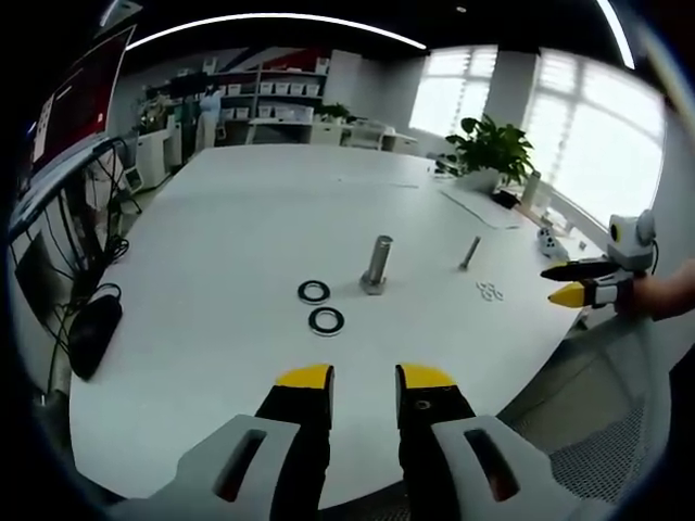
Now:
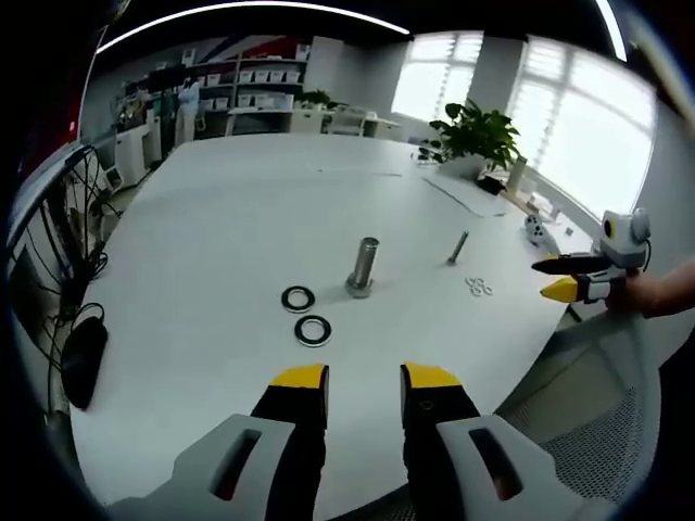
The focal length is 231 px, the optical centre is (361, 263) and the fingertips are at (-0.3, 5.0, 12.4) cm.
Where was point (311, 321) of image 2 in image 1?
[325, 313]
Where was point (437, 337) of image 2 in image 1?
[445, 336]
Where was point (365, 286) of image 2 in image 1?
[379, 283]
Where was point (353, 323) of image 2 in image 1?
[365, 318]
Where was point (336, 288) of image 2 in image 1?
[350, 284]
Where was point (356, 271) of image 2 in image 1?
[371, 269]
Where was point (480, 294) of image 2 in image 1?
[491, 299]
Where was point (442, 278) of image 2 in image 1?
[453, 282]
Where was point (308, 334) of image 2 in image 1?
[322, 324]
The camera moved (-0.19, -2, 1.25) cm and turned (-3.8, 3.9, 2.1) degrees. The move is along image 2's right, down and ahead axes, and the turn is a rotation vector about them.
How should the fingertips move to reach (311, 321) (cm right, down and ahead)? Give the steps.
Same point in image 1: (325, 313)
Lens distortion: small
Corrected for the turn = (325, 313) rotated by (3.8, -3.9, -2.1) degrees = (311, 299)
Disparity in y = 299 - 321 = -22 px
Pixels from centre = 299 - 263 = 36 px
Depth = (focal length · move down - pixels from centre · move ahead) / disparity = (231 · (-2) - 36 · 1.25) / (-22) = (-462 - 45) / (-22) = -507 / (-22) = 23.0 cm
Right of the camera ≈ -5.1 cm
Down from the camera ≈ 6.0 cm
From the fingertips = (right, down, depth) - fingertips = (-5.1, 6.0, 23.0) - (-0.3, 5.0, 12.4) = (-4.8, 1.0, 10.6) cm
Between the fingers? no
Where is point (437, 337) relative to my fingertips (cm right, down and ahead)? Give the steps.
Same point in image 1: (445, 336)
Lens distortion: small
Corrected for the turn = (445, 336) rotated by (3.8, -3.9, -2.1) degrees = (429, 315)
Disparity in y = 315 - 337 = -22 px
Pixels from centre = 315 - 263 = 52 px
Depth = (focal length · move down - pixels from centre · move ahead) / disparity = (231 · (-2) - 52 · 1.25) / (-22) = (-462 - 65) / (-22) = -527 / (-22) = 24.0 cm
Right of the camera ≈ 8.5 cm
Down from the camera ≈ 8.2 cm
From the fingertips = (right, down, depth) - fingertips = (8.5, 8.2, 24.0) - (-0.3, 5.0, 12.4) = (8.8, 3.2, 11.6) cm
Between the fingers? no
